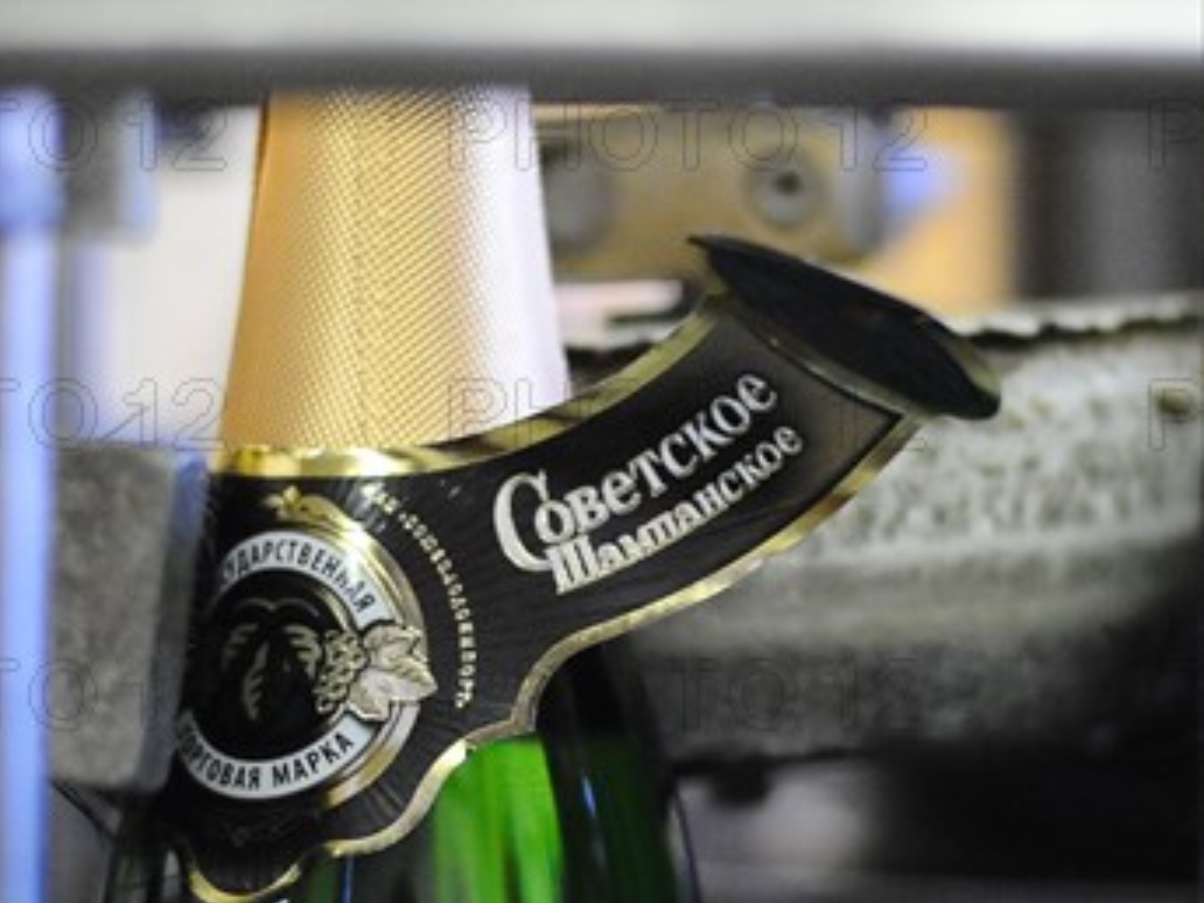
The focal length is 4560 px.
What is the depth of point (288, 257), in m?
0.657
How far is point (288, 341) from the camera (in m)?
0.657
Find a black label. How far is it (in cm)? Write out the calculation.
Location: (519, 558)
Opposite edges: (176, 796), (911, 313)
Span in pixels = sqrt((911 - 176)^2 + (796 - 313)^2) = 879 px
Real span: about 11.9 cm
Depth = focal length * real span / span in pixels = 4560 * 11.9 / 879 = 61.7 cm
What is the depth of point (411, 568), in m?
0.619
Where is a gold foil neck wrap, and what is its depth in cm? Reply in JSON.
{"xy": [393, 173], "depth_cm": 65.2}
